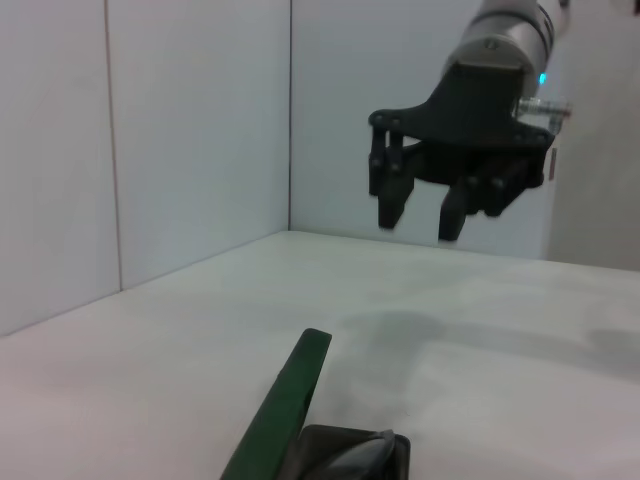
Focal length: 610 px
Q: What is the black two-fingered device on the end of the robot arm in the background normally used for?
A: It is used for gripping and picking up objects.
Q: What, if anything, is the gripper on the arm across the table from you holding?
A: Nothing, it's empty
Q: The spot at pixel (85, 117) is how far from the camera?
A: 22.5 inches.
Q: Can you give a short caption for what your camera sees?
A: Robot arm above a bare white table
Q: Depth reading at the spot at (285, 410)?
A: 10.5 inches.
